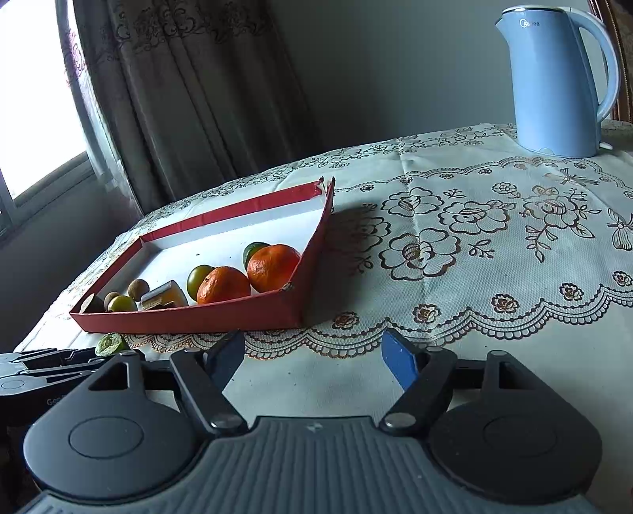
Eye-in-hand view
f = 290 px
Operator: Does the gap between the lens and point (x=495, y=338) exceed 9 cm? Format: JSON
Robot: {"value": true}
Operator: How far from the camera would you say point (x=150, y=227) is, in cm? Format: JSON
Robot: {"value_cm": 58.6}
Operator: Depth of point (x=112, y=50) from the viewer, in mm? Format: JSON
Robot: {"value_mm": 552}
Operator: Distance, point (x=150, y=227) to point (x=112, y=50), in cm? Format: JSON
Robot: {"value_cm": 60.3}
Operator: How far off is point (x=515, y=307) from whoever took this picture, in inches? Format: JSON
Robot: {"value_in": 5.9}
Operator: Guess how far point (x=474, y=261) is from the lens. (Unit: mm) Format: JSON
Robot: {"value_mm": 193}
